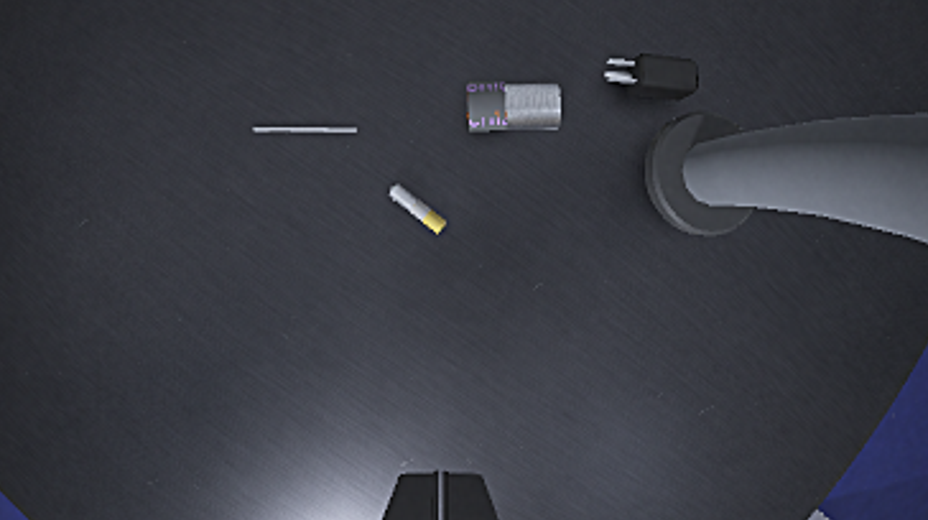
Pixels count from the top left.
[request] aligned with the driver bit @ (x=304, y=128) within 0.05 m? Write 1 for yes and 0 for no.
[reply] 0
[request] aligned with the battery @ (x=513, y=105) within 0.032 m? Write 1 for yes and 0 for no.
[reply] 0
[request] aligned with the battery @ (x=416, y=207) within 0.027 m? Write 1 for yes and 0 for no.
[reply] 0
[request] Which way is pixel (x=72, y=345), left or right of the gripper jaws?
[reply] left
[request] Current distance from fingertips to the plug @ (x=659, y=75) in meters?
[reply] 0.314
